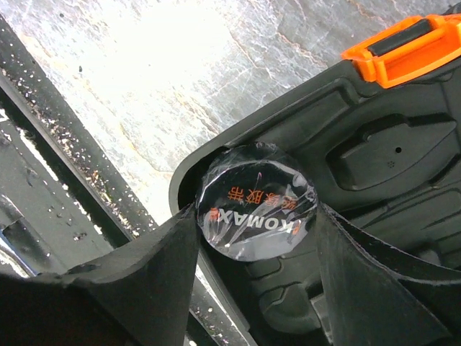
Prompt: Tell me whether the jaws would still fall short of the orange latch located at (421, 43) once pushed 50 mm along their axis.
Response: No.

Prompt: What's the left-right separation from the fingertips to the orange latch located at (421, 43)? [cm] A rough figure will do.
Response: Centering the tool tip on the orange latch located at (421, 43) calls for a sideways translation of 6 cm to the right.

